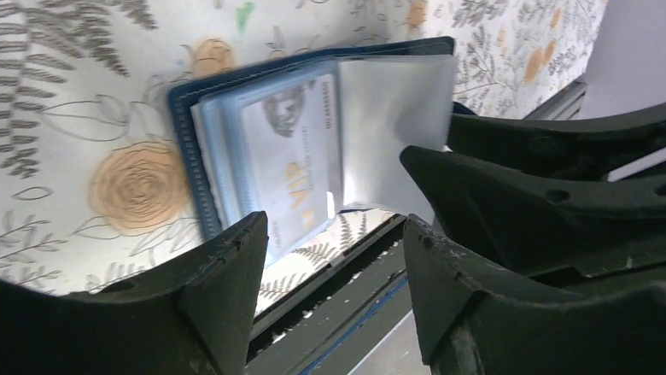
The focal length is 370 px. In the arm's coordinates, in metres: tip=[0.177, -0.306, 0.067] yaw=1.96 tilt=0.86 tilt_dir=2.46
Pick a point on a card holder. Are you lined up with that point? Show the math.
Card holder: pixel (207, 88)
Where the gripper would land if lowered straight down: (272, 183)
Gap right in the picture ≈ -0.018 m
Gap up in the picture ≈ 0.046 m
Picture right, in the arm's axes = (cos(yaw), sin(yaw)) = (cos(1.96), sin(1.96)) = (-0.379, 0.925)
Picture up, in the arm's axes = (-sin(yaw), cos(yaw)) = (-0.925, -0.379)
Move = gap right × picture right + gap up × picture up = -0.018 × (-0.379, 0.925) + 0.046 × (-0.925, -0.379) = (-0.036, -0.034) m
New position = tip + move = (0.177, -0.306) + (-0.036, -0.034) = (0.141, -0.340) m
Length of the move = √((-0.036)² + (-0.034)²) = 0.050 m
Lined up (within 0.02 m)? 0.050 ≥ 0.02, so no
